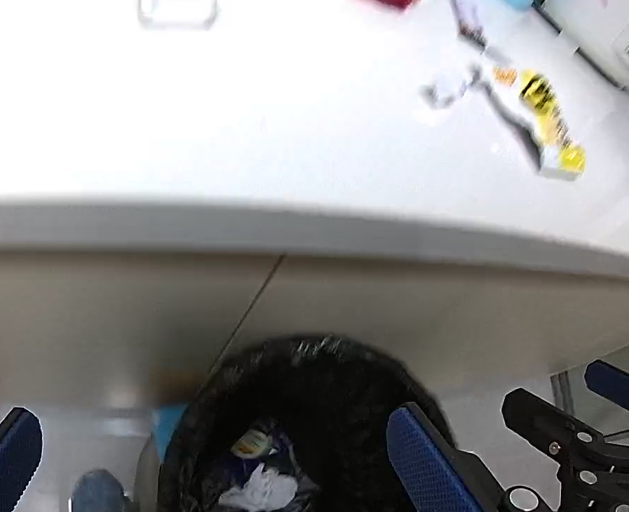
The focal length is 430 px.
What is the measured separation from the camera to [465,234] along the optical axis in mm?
217

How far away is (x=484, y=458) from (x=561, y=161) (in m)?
1.113

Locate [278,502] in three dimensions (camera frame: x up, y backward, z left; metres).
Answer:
(-0.326, -0.510, 0.034)

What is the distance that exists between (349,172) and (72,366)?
409mm

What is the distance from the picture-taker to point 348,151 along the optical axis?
0.200 m

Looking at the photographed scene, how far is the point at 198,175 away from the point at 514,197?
7.13 inches

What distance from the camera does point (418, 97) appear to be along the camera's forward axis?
24.7 centimetres

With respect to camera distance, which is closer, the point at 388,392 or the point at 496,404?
the point at 388,392

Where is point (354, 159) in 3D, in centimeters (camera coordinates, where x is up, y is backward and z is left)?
(4.5, -19.9, -2.0)

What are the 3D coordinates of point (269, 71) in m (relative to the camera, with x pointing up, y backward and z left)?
(0.096, -0.211, 0.019)

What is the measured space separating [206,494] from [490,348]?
17.88 inches

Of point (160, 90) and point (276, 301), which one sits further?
point (276, 301)

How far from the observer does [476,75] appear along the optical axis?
0.980 feet

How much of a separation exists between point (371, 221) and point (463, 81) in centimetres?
16.7

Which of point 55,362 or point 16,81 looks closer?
point 16,81

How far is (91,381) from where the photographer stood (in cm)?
49.6

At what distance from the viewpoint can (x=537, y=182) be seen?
0.258m

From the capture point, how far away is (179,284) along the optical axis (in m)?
0.267

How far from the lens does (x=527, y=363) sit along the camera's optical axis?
33.57 inches

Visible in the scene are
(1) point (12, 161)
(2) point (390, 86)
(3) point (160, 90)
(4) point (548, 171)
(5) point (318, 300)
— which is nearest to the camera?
(1) point (12, 161)

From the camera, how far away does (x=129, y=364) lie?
433mm

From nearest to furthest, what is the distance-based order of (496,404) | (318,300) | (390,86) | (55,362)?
1. (390,86)
2. (318,300)
3. (55,362)
4. (496,404)

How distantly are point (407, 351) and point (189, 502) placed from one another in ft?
1.034
